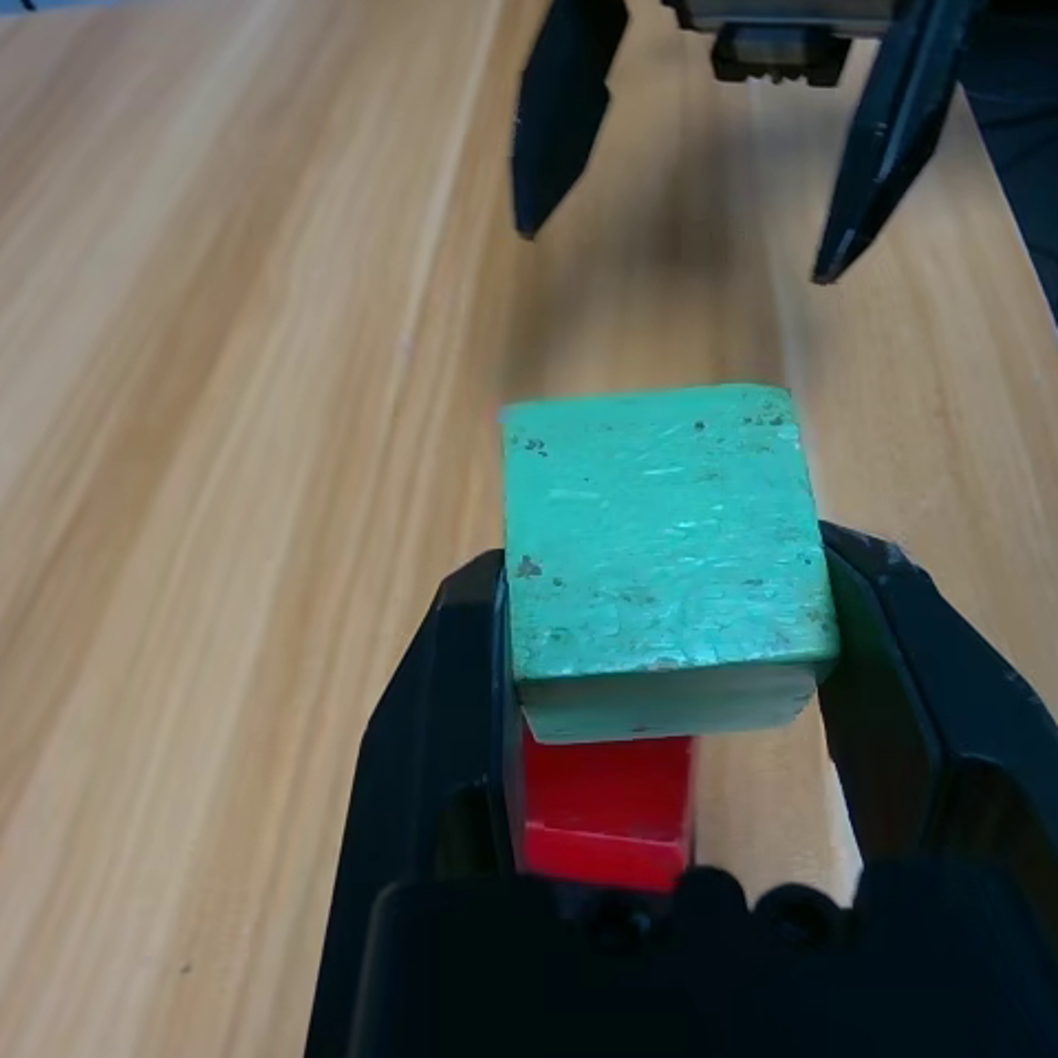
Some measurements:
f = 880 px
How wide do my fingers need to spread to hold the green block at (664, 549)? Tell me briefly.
Width-wise, the green block at (664, 549) comes in at 1.5 inches.
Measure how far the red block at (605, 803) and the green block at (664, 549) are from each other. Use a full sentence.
Taking depth into account, the red block at (605, 803) and the green block at (664, 549) are 3.4 inches apart.
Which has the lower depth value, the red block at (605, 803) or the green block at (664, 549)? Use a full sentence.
Of the red block at (605, 803) and the green block at (664, 549), the lower depth value goes to the green block.
